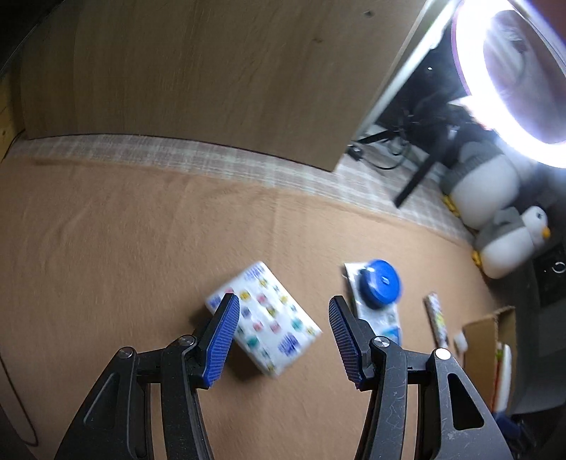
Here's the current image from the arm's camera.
Is the spot at pixel 456,241 less than 0.48 m away from where the picture was taken?
Answer: Yes
Compared to the spot at pixel 249,354, how much farther from the lens is the spot at pixel 395,304, in metres? Roughly is fine. Answer in a sentence.
Answer: Subtracting the depth of the spot at pixel 249,354 from that of the spot at pixel 395,304 gives 0.08 m.
Which is the closer of the two, the spot at pixel 276,383 or the spot at pixel 407,116? Answer in a sentence.
Answer: Checking the spot at pixel 276,383 against the spot at pixel 407,116, the one with less depth is the spot at pixel 276,383.
Which object lies further away from the lens, the spot at pixel 313,391 or the spot at pixel 226,317? Answer in a sentence.
Answer: Seen from the camera, of the spot at pixel 313,391 and the spot at pixel 226,317 the further one is the spot at pixel 313,391.
